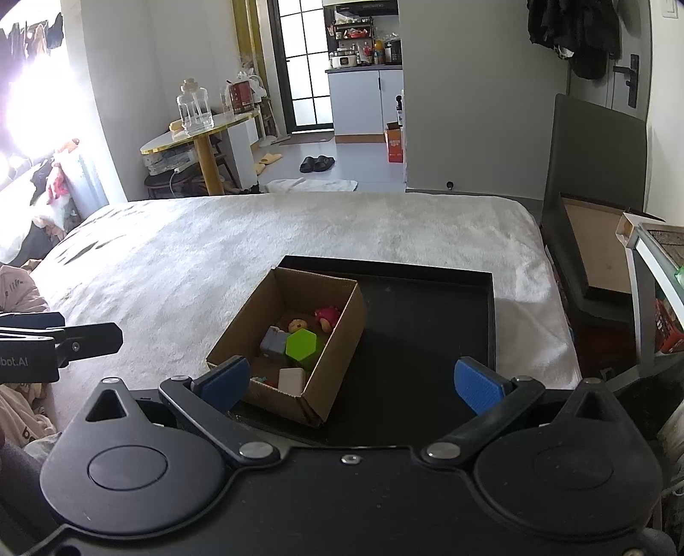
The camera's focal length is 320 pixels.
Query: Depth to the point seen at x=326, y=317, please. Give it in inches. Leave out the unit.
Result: 19.0
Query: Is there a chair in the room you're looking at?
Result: Yes, on the right.
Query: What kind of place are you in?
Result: You are in a lived-in room at home, with a kitchen area visible at the back.
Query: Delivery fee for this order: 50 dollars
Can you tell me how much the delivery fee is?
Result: The delivery fee is 50 dollars.
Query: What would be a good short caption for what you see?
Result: Box of small toys on a bed
